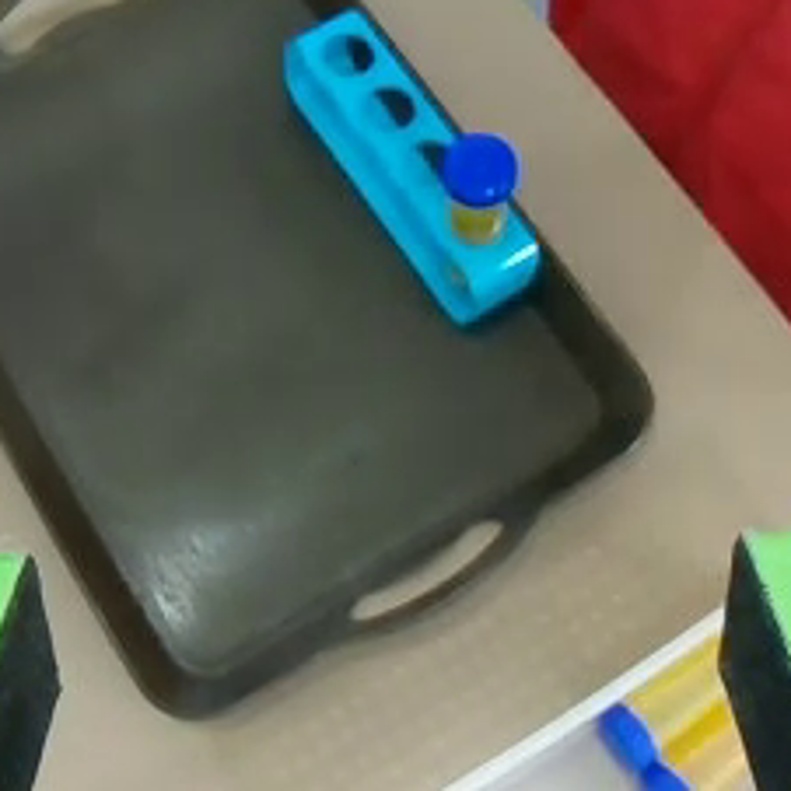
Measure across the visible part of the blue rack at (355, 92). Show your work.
Real size: about 17.3 cm
Opposite edges: (313, 29), (508, 298)
Size in pixels = sqrt((508 - 313)^2 + (298 - 29)^2) = 332 px
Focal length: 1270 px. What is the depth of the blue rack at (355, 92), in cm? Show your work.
Distance from the camera = focal length * real size / size in pixels = 1270 * 17.3 / 332 = 66.2 cm
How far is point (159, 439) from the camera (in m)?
0.621
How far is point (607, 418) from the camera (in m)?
0.630
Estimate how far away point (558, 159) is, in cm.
69.6
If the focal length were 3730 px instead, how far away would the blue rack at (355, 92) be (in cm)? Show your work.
Distance from the camera = focal length * real size / size in pixels = 3730 * 17.3 / 332 = 194.4 cm
